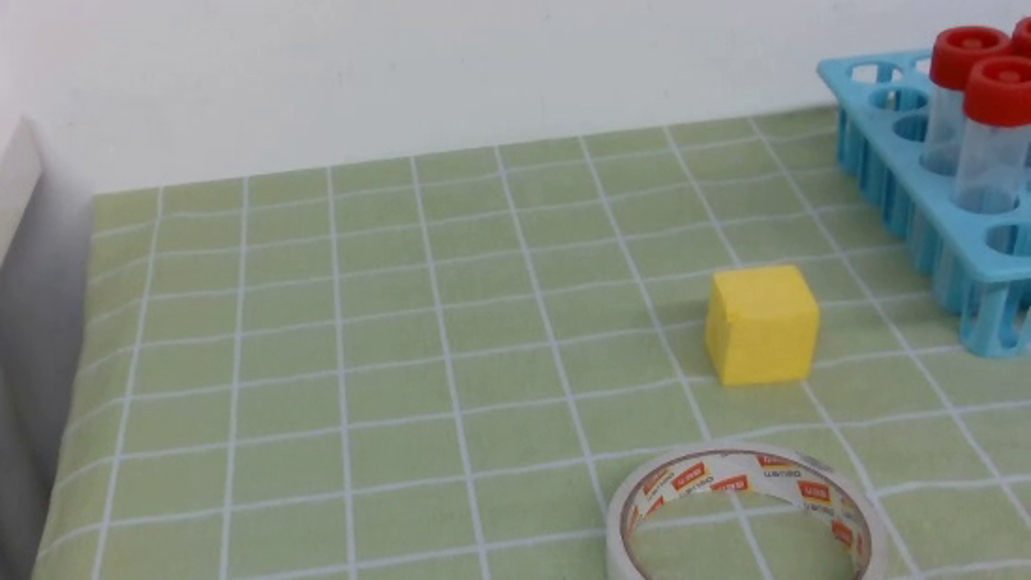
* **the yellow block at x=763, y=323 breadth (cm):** 5
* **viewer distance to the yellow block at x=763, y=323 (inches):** 19
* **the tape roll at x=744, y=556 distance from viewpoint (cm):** 43
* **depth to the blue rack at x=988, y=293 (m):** 0.49
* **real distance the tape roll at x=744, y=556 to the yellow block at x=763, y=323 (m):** 0.11
